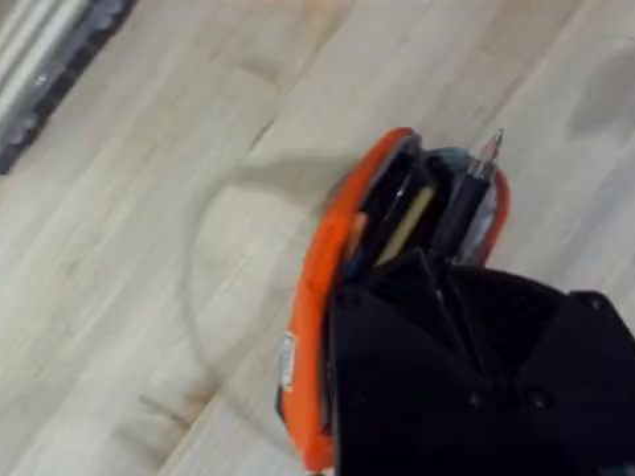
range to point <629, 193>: 36.4 cm
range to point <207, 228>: 37.1 cm
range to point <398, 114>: 37.1 cm
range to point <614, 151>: 36.6 cm
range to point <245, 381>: 36.6 cm
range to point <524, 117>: 36.8 cm
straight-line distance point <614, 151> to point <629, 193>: 3.4 cm
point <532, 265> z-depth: 36.4 cm
